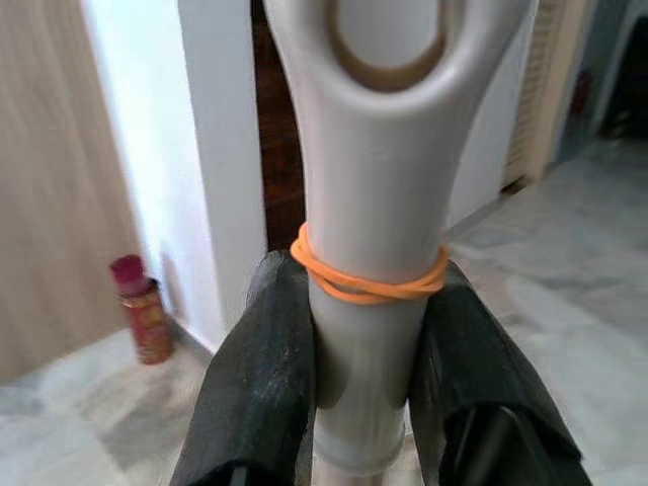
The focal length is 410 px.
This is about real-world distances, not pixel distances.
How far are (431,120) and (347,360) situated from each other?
42mm

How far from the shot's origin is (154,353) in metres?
1.15

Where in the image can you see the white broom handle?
(374, 204)

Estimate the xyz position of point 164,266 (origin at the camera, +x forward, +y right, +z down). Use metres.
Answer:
(1.151, -0.456, 0.072)

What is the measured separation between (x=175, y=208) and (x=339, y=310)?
0.96m

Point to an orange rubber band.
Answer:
(370,282)

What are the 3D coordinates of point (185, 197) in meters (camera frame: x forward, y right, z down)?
(0.898, -0.309, -0.094)

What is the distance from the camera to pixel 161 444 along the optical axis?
94.3cm

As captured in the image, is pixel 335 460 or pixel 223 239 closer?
pixel 335 460

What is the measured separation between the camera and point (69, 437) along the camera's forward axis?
95.7 centimetres

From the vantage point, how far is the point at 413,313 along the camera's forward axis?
0.07 m

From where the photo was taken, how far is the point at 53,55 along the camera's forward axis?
0.94m

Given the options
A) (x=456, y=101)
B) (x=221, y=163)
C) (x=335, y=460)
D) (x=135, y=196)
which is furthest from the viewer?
(x=135, y=196)

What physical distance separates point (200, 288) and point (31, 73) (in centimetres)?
60.9

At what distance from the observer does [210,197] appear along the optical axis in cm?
85.1

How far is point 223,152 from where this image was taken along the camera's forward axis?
32.99 inches

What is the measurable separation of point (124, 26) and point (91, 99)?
0.28 metres

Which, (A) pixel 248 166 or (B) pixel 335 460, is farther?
(A) pixel 248 166

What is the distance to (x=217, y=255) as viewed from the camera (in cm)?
91.1
